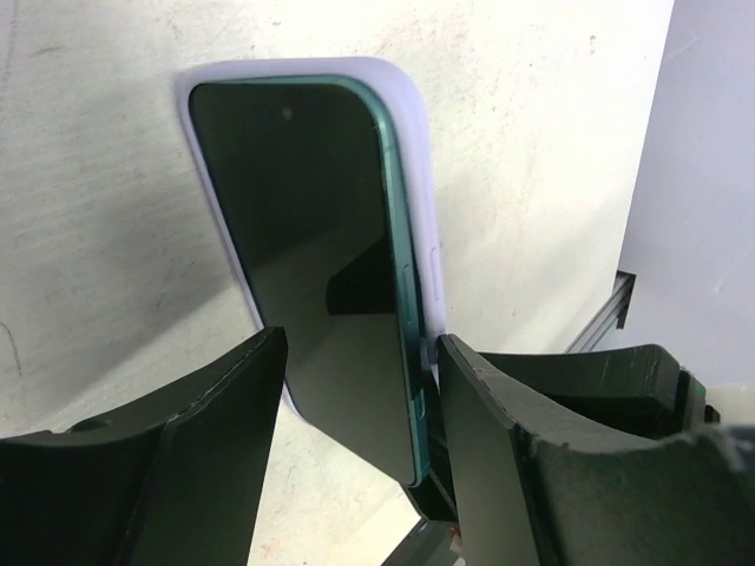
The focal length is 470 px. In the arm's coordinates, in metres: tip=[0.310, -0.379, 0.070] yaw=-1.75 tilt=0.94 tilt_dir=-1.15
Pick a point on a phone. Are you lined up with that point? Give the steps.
Phone: at (313, 189)
Where the gripper would land if it went straight down: (359, 341)
Offset right in the picture ≈ -0.014 m
Offset up in the picture ≈ 0.050 m
Picture right, in the arm's axes = (cos(yaw), sin(yaw)) = (cos(-1.75), sin(-1.75)) = (-0.178, -0.984)
Picture up, in the arm's axes = (-sin(yaw), cos(yaw)) = (0.984, -0.178)
Move = offset right × picture right + offset up × picture up = -0.014 × (-0.178, -0.984) + 0.050 × (0.984, -0.178) = (0.052, 0.005) m
Target = tip + move = (0.310, -0.379) + (0.052, 0.005) = (0.362, -0.374) m
Distance to move = √(0.052² + 0.005²) = 0.052 m
Lined up (within 0.02 m)? 0.052 ≥ 0.02, so no
